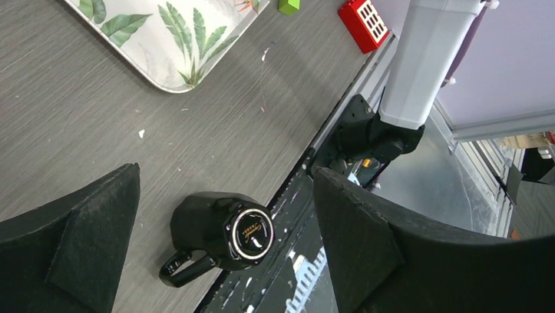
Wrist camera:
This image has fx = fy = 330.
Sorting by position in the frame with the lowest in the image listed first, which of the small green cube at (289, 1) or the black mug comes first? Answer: The black mug.
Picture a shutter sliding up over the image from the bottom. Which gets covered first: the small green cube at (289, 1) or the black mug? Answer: The black mug.
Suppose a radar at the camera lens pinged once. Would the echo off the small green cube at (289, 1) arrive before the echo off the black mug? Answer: No.
